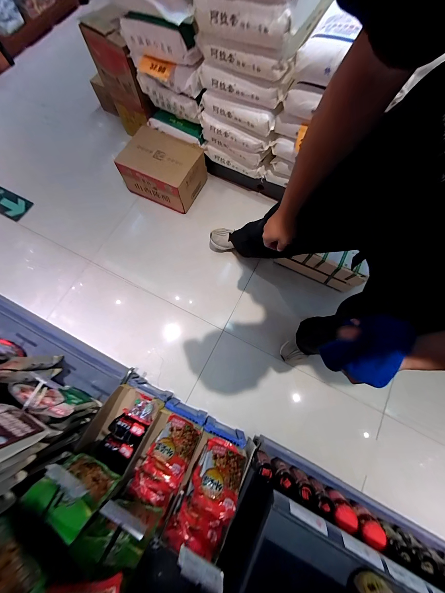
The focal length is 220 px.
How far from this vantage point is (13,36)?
5.473 ft

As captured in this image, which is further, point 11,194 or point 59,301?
point 11,194

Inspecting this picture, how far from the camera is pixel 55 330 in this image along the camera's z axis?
104.8 centimetres

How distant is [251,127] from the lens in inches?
36.49

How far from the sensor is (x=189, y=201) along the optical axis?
124.5cm

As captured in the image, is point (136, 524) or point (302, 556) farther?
point (302, 556)

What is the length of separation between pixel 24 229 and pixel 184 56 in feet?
4.002

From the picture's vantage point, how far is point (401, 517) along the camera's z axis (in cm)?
89.1

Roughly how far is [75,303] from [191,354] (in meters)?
0.722

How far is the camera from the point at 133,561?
45.6cm

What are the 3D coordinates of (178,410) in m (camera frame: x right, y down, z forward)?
(-0.173, 0.444, 0.872)

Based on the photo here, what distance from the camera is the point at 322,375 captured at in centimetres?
99.8

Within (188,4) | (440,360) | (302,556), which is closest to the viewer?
(440,360)

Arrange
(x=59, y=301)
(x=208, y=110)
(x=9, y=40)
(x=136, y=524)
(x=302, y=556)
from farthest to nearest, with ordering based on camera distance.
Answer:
(x=9, y=40) > (x=59, y=301) > (x=208, y=110) > (x=302, y=556) > (x=136, y=524)

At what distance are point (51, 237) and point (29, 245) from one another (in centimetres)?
11.5

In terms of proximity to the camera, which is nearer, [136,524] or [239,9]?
[136,524]

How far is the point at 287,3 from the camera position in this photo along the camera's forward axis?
1.954 ft

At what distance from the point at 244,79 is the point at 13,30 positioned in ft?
7.184

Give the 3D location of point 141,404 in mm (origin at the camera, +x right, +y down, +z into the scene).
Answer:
(-306, 405, 841)

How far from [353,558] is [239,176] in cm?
153.4

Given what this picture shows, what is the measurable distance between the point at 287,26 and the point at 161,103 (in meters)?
0.708

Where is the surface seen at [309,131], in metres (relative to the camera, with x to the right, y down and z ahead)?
(0.134, -0.256, 0.347)

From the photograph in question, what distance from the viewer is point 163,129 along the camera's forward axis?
3.798 feet
